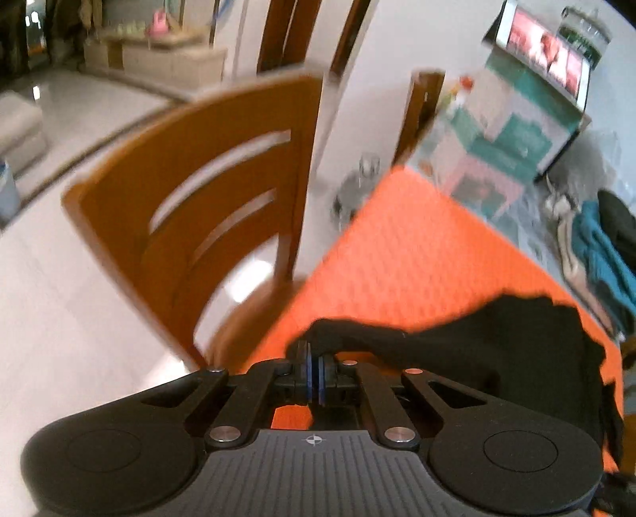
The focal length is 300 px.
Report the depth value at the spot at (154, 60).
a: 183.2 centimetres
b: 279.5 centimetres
a
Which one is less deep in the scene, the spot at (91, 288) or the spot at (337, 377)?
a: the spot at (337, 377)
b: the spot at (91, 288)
a
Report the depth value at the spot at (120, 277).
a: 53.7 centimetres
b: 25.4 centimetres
b
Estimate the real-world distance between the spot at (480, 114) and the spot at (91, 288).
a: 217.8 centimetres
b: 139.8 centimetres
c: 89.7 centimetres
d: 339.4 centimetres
b
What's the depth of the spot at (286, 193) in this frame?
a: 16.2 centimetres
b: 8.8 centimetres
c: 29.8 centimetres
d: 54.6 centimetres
d
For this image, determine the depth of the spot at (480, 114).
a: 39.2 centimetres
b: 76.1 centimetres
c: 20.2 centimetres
a
